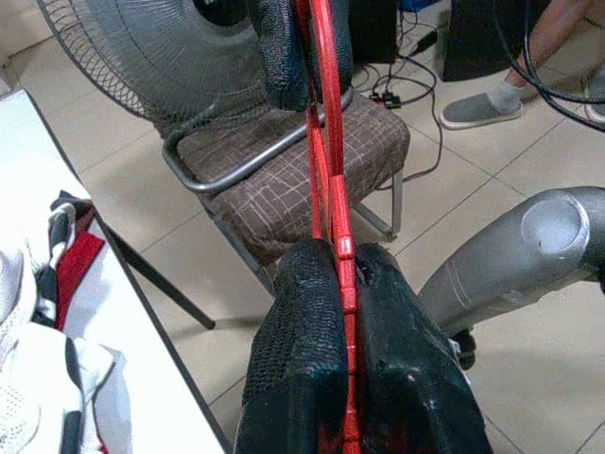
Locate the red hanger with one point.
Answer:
(326, 180)

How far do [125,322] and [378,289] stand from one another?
0.862 ft

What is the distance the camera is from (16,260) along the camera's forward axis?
287mm

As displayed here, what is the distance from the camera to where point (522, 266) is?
39.7 centimetres

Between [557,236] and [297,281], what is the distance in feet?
1.286

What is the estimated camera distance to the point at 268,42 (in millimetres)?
114

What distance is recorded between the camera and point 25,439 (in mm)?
217

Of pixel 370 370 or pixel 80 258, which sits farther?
pixel 80 258

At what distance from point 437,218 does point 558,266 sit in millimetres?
780

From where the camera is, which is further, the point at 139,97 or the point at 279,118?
the point at 279,118

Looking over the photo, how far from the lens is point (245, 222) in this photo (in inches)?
27.91

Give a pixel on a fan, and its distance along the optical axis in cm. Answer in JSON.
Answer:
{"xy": [161, 57], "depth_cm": 58.9}

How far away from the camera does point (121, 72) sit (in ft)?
1.901

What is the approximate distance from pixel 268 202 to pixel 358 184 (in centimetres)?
18.5

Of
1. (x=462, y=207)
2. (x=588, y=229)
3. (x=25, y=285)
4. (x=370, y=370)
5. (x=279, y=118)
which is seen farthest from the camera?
(x=462, y=207)

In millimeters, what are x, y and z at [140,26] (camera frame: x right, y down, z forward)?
(-239, -294, 543)

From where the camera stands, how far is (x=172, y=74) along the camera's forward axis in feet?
2.038

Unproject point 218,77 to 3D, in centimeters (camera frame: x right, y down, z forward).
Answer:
(-15.6, -27.2, 67.3)

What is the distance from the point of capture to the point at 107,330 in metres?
0.281
